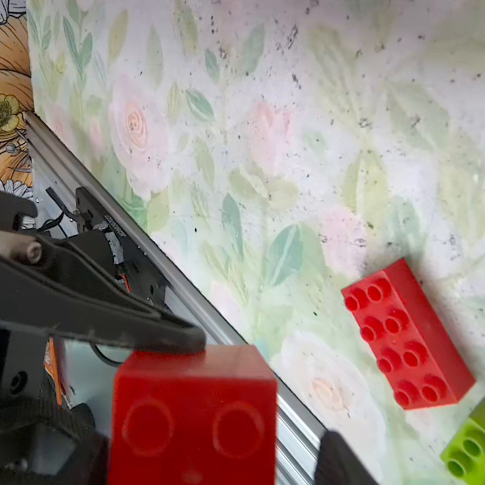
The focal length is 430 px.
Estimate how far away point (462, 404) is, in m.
0.212
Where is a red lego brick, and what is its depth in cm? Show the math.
Pixel: (193, 429)
Opposite edges: (110, 454), (275, 457)
Span in pixels = √((275 − 110)² + (457 − 454)²) = 165 px
True span ≈ 3.2 cm
Depth = focal length × true span ÷ span in pixels = 430 × 3.2 ÷ 165 = 8.3 cm
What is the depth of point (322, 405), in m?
0.292
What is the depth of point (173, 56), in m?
0.338
